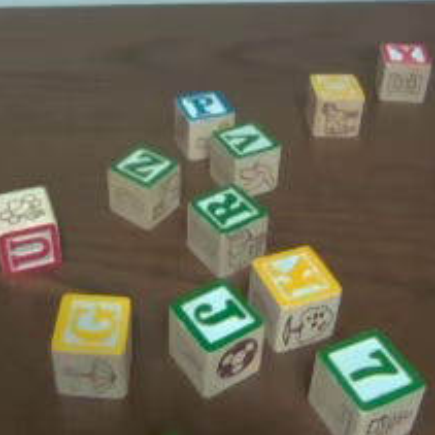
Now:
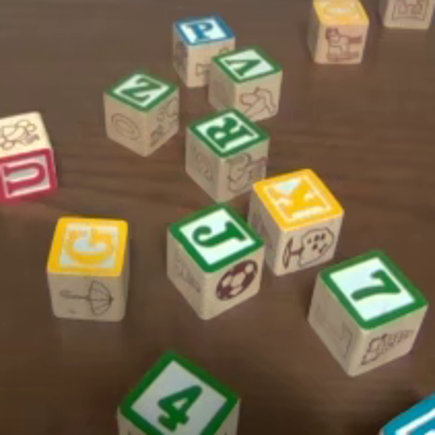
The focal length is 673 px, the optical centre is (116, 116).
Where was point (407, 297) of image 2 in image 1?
[404, 378]
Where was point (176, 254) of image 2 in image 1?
[177, 332]
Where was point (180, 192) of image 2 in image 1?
[182, 267]
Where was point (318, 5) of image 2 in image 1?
[315, 80]
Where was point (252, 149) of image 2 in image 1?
[252, 225]
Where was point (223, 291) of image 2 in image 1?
[224, 369]
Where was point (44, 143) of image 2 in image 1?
[49, 218]
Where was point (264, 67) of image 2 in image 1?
[263, 142]
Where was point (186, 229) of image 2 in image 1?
[188, 307]
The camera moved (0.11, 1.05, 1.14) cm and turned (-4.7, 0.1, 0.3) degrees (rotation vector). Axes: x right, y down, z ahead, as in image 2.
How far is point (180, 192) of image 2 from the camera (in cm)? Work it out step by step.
Match in image 1: (182, 267)
Lens distortion: small
Corrected for the turn = (182, 267) rotated by (4.7, -0.1, -0.3) degrees = (180, 210)
Shift in y = 210 − 192 = 18 px
Pixels from centre = 210 − 116 = 94 px
Depth = (focal length × move down − pixels from centre × move ahead) / shift = (673 × 1.05 − 94 × 1.14) / 18 = (706.65 − 107.16) / 18 = 599.49 / 18 = 33.3 cm
